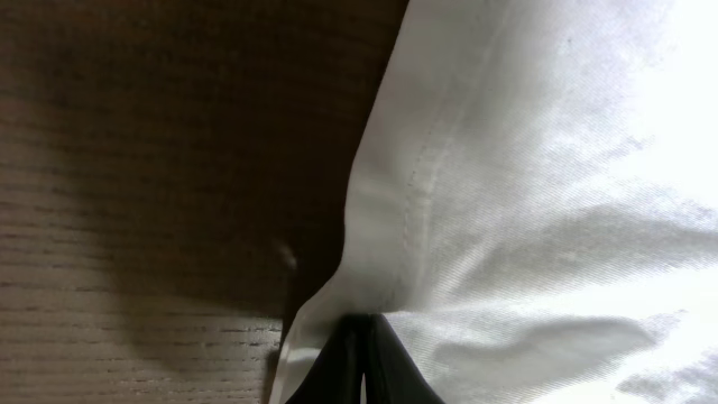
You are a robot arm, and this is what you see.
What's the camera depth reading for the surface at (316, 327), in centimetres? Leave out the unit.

9.3

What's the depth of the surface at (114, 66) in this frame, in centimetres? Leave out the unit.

6.1

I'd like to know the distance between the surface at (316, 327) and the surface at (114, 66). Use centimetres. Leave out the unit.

7.0

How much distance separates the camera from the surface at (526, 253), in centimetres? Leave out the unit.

9.7

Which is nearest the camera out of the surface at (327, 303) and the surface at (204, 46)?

surface at (204, 46)

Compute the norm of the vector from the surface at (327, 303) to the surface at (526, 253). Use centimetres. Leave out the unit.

5.4

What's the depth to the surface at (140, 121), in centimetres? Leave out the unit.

6.5

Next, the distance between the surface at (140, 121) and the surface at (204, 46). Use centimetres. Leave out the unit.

1.8

